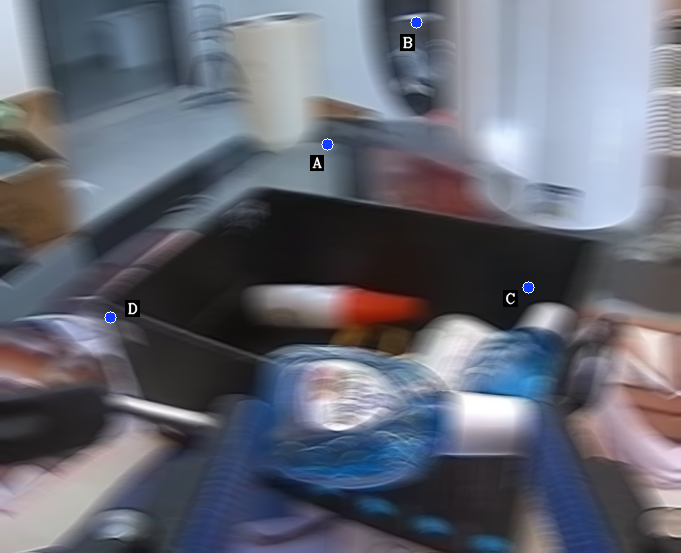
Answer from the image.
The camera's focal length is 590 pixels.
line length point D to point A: 39.9 centimetres
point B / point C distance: 133.1 centimetres
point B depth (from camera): 140.6 centimetres
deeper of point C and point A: point A
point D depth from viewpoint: 22.3 centimetres
